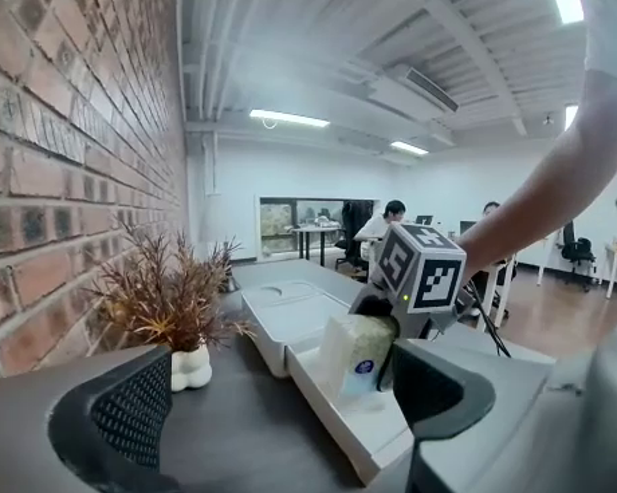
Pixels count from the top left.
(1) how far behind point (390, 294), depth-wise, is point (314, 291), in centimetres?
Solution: 28.0
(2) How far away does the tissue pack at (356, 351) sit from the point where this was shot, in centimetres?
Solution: 21.5
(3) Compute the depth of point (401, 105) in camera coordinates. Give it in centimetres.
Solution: 251.2
